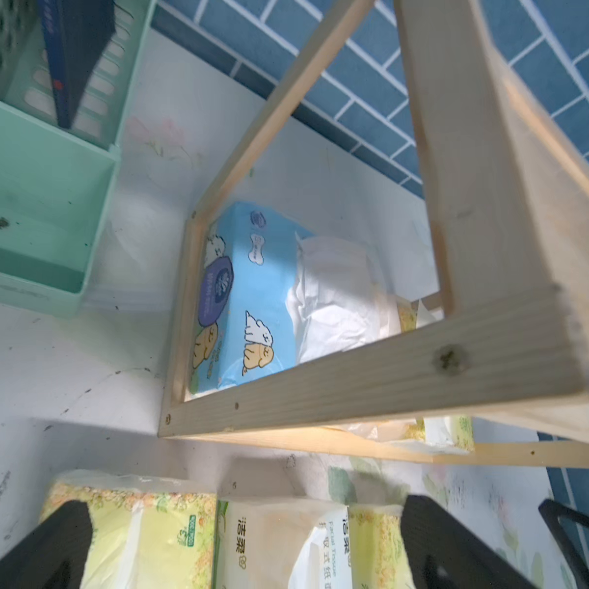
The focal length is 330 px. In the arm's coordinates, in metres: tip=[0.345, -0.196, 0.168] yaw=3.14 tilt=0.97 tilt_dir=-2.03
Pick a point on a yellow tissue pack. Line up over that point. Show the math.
Yellow tissue pack: pixel (153, 518)
Spot straight below the gripper: (132, 477)
Gap right in the image ≈ 0.013 m
Gap up in the image ≈ -0.020 m
Image right, in the arm's axes = (cos(yaw), sin(yaw)) = (cos(3.14), sin(3.14)) = (-1.000, 0.002)
Image up, in the arm's axes = (-sin(yaw), cos(yaw)) = (-0.002, -1.000)
Move = gap right × image right + gap up × image up = 0.013 × (-1.000, 0.002) + (-0.020) × (-0.002, -1.000) = (-0.013, 0.020) m
New position = tip + move = (0.345, -0.196) + (-0.013, 0.020) = (0.332, -0.176) m
Distance to move = √((-0.013)² + 0.020²) = 0.024 m
Lined up to begin with (within 0.02 m)? 0.024 ≥ 0.02, so no
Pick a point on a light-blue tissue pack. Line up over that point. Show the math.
Light-blue tissue pack: pixel (244, 334)
Spot straight below the gripper: (132, 477)
Gap right in the image ≈ 0.050 m
Gap up in the image ≈ 0.077 m
Image right, in the arm's axes = (cos(yaw), sin(yaw)) = (cos(3.14), sin(3.14)) = (-1.000, 0.002)
Image up, in the arm's axes = (-sin(yaw), cos(yaw)) = (-0.002, -1.000)
Move = gap right × image right + gap up × image up = 0.050 × (-1.000, 0.002) + 0.077 × (-0.002, -1.000) = (-0.050, -0.077) m
New position = tip + move = (0.345, -0.196) + (-0.050, -0.077) = (0.295, -0.273) m
Distance to move = √((-0.050)² + (-0.077)²) = 0.092 m
Lined up to begin with (within 0.02 m)? 0.092 ≥ 0.02, so no
